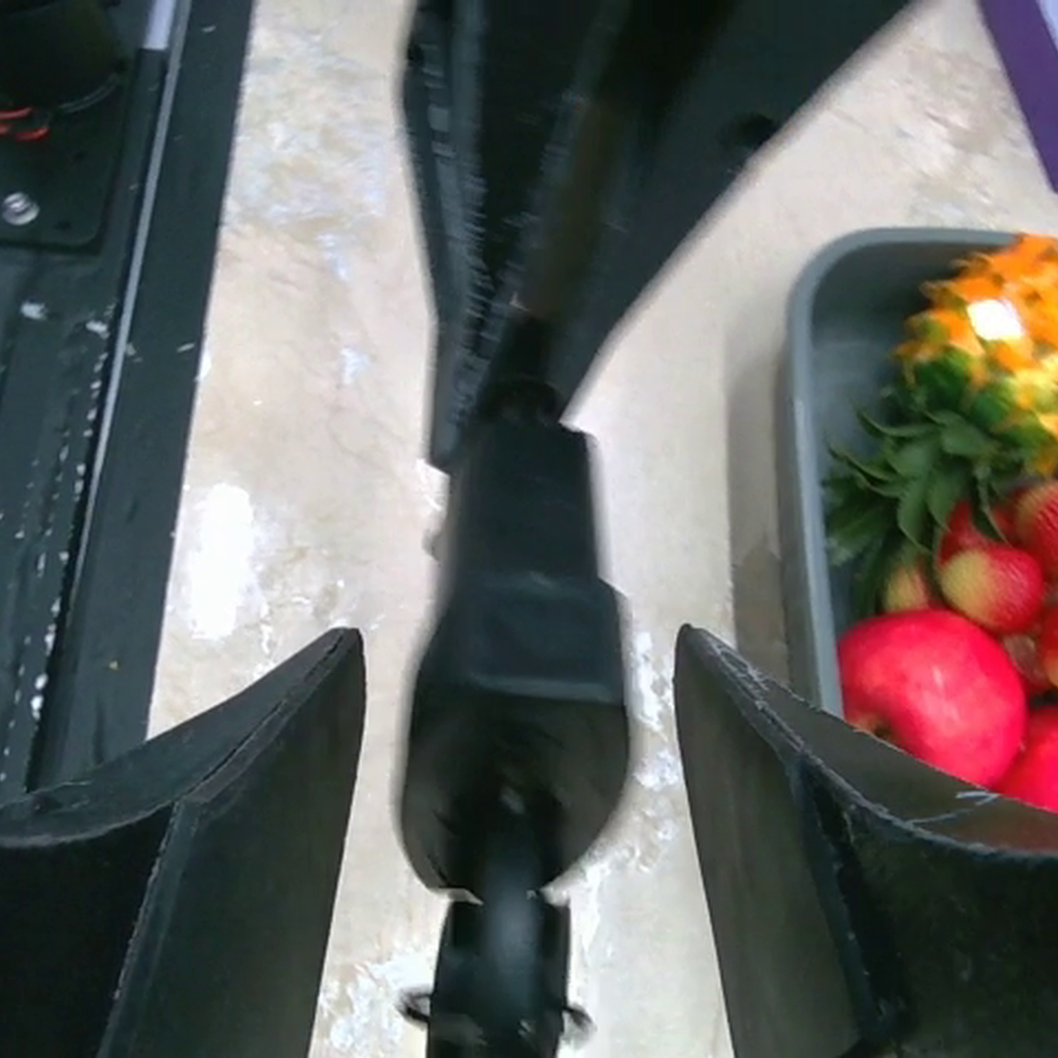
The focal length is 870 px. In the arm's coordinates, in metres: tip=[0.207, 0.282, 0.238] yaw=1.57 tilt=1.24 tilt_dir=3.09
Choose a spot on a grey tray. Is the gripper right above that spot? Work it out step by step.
Grey tray: pixel (854, 298)
Spot straight below the gripper: (518, 646)
Error right in the image ≈ 0.197 m
Error up in the image ≈ 0.231 m
Image right, in the arm's axes = (cos(yaw), sin(yaw)) = (cos(1.57), sin(1.57)) = (0.001, 1.000)
Image up, in the arm's axes = (-sin(yaw), cos(yaw)) = (-1.000, 0.001)
Move = error right × image right + error up × image up = 0.197 × (0.001, 1.000) + 0.231 × (-1.000, 0.001) = (-0.231, 0.197) m
Goal = tip + move = (0.207, 0.282) + (-0.231, 0.197) = (-0.024, 0.479) m
Length of the move = √((-0.231)² + 0.197²) = 0.304 m
Lined up (within 0.02 m)? 0.304 ≥ 0.02, so no
